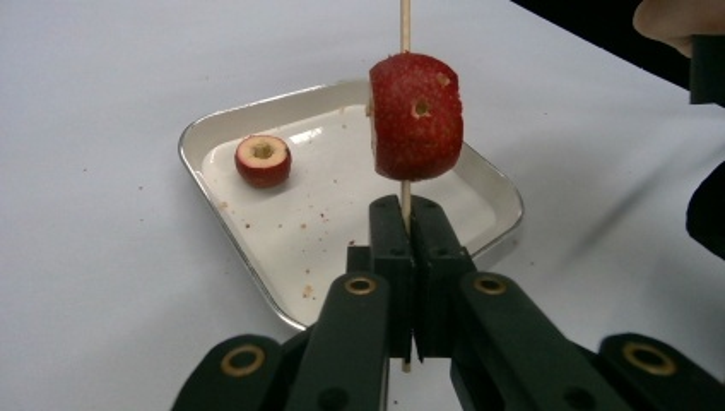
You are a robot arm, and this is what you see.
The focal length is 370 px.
**Question:** Depth check: which is nearer the camera, the spot at pixel <426, 86> or the metal tray located at <212, 136>?
**Answer:** spot at pixel <426, 86>

**Question:** Give an estimate of the distance between the metal tray located at <212, 136> and the spot at pixel <4, 119>. Report lengths in millimetres. Number only.
**Answer:** 117

**Question:** Need depth of the spot at pixel <117, 339> from the camera. Report lengths in millimetres. Number only.
**Answer:** 143

